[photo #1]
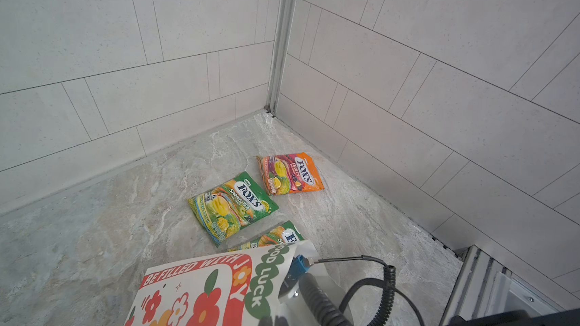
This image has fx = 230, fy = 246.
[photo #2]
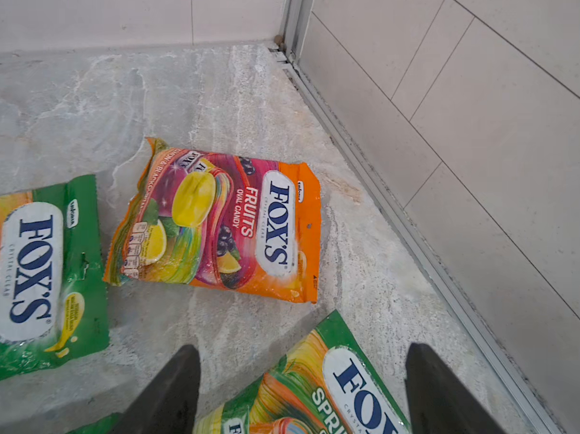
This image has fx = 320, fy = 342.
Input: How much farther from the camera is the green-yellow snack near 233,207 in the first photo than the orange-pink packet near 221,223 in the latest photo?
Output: 24.3 cm
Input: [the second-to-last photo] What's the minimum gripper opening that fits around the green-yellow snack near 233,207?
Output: 11.6 cm
